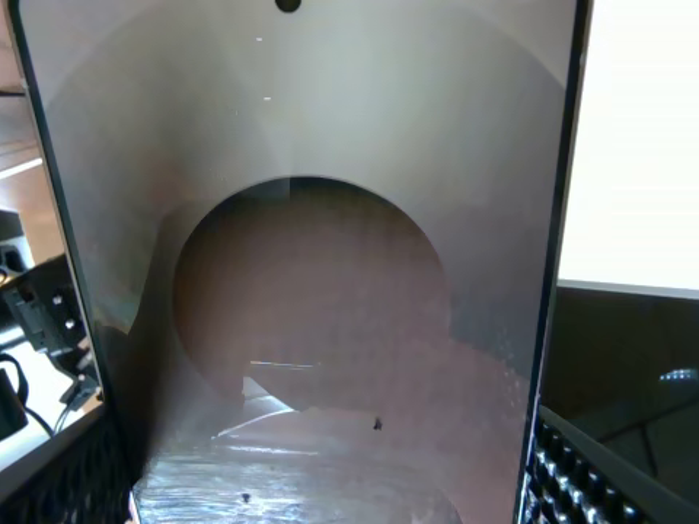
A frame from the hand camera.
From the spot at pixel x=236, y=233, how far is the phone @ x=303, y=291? 1.4 cm
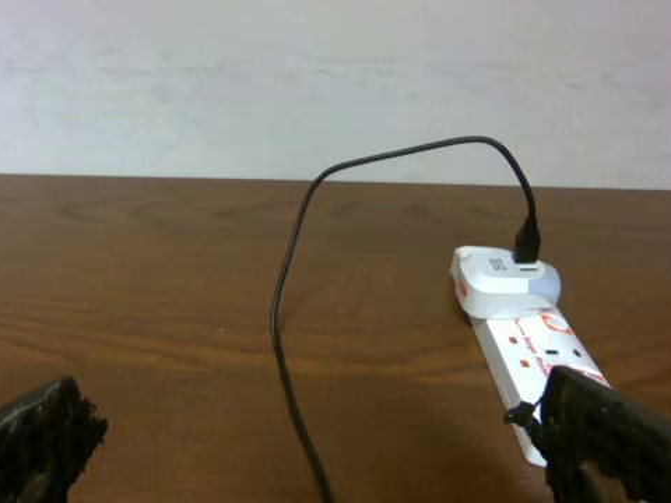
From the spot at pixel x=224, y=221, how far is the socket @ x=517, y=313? 32.5 cm
